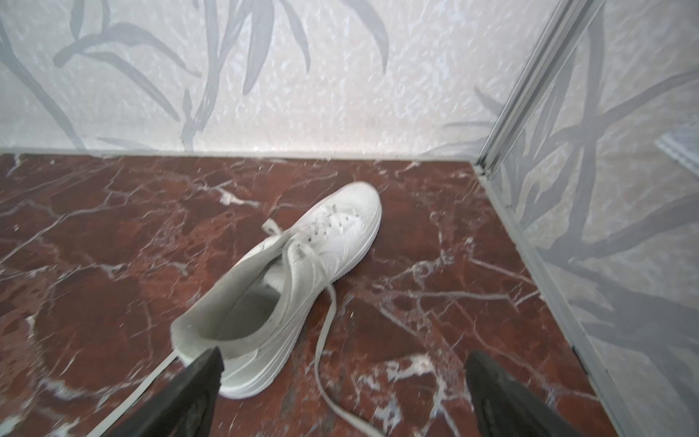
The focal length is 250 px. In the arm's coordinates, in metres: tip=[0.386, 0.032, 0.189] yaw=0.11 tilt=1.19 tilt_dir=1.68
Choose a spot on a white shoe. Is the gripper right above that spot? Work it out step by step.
White shoe: at (328, 232)
Where the gripper would land: (334, 414)
Offset right in the picture ≈ -0.009 m
Offset up in the picture ≈ 0.139 m
Picture right, in the arm's axes = (cos(yaw), sin(yaw)) = (cos(0.11), sin(0.11)) = (0.994, 0.110)
Picture up, in the arm's axes = (-sin(yaw), cos(yaw)) = (-0.110, 0.994)
Move = offset right × picture right + offset up × picture up = -0.009 × (0.994, 0.110) + 0.139 × (-0.110, 0.994) = (-0.024, 0.137) m
Goal = tip + move = (0.386, 0.032) + (-0.024, 0.137) = (0.362, 0.169) m
Distance to move = √((-0.024)² + 0.137²) = 0.139 m
Lined up (within 0.02 m)? 0.139 ≥ 0.02, so no
